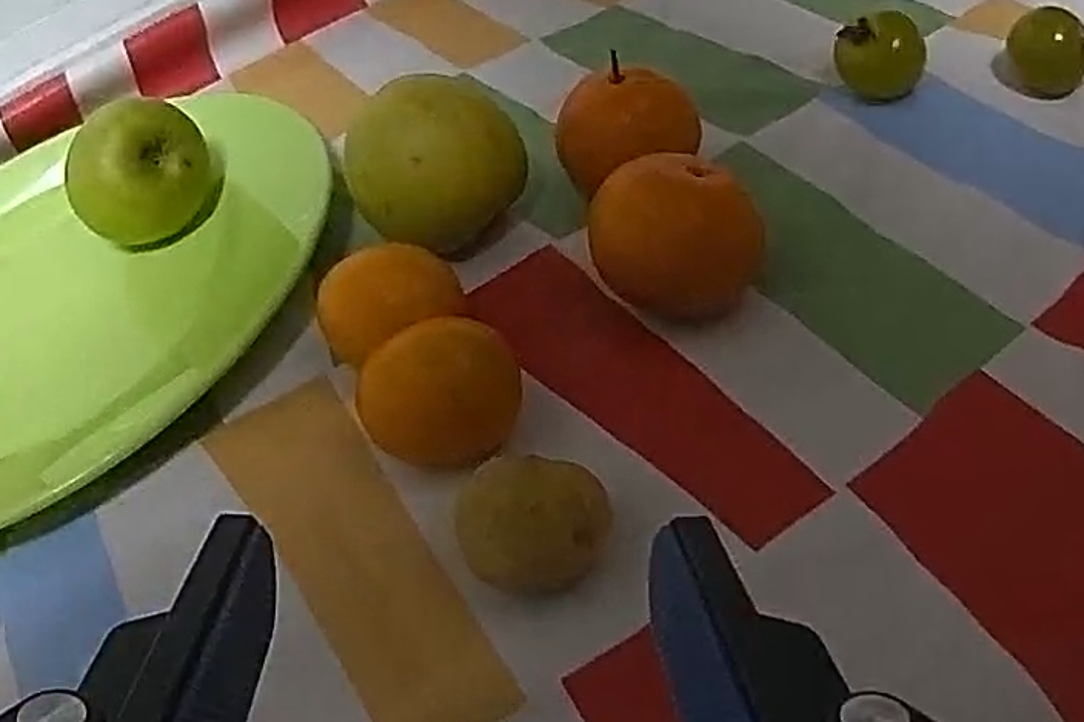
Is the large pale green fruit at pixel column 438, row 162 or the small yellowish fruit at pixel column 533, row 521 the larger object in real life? The large pale green fruit.
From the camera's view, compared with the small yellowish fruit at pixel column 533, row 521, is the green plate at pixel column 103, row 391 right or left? Left.
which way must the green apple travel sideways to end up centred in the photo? Right.
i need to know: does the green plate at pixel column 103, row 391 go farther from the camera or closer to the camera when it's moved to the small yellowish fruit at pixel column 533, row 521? Closer.
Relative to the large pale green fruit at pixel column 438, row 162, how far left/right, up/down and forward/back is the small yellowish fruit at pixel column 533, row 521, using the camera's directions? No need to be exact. Right by 19 millimetres, down by 75 millimetres, back by 76 millimetres.
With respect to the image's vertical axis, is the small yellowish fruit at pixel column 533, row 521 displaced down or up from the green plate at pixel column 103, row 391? Down.
